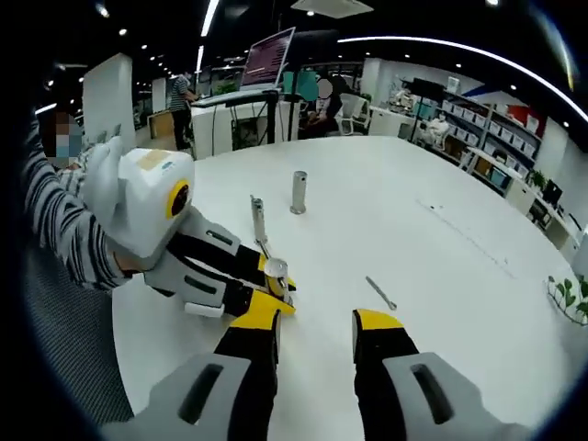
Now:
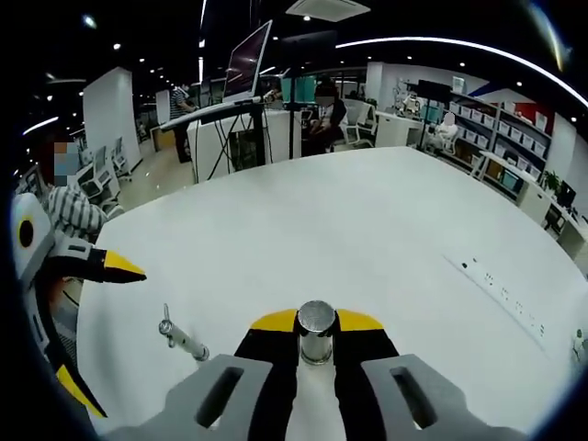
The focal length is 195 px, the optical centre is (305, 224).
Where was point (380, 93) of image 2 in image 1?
[376, 88]
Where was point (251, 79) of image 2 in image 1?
[274, 73]
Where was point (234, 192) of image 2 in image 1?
[263, 157]
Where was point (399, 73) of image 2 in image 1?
[395, 71]
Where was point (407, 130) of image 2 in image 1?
[399, 124]
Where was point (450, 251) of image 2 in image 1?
[422, 200]
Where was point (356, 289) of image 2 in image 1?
[359, 208]
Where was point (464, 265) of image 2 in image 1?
[433, 209]
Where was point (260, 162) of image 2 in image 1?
[270, 142]
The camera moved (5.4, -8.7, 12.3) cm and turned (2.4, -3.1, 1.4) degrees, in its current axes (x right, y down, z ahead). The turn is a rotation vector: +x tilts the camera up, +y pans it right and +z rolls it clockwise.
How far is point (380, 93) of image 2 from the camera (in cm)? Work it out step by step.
Match in image 1: (376, 88)
Lens distortion: too large to triangulate
Depth by eye ≈ 455.3 cm
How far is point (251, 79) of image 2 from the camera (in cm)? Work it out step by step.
Match in image 1: (274, 73)
Lens distortion: too large to triangulate
Depth by eye ≈ 38.1 cm
